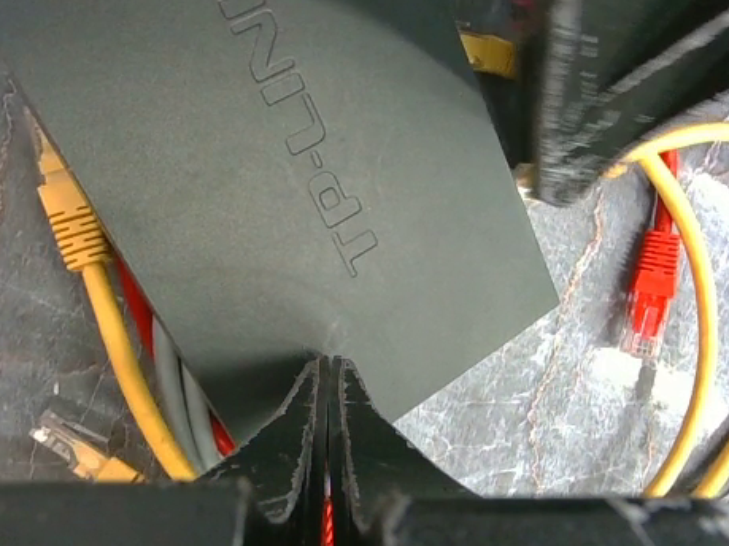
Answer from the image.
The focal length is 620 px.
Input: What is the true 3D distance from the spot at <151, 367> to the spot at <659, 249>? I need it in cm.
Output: 16.9 centimetres
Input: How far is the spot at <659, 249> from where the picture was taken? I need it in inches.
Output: 8.5 inches
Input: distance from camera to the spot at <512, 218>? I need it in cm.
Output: 17.5 centimetres
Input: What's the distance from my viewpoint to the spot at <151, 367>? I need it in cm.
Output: 17.1 centimetres
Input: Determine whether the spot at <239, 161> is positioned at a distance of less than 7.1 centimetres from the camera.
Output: No
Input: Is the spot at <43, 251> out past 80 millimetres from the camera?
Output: Yes
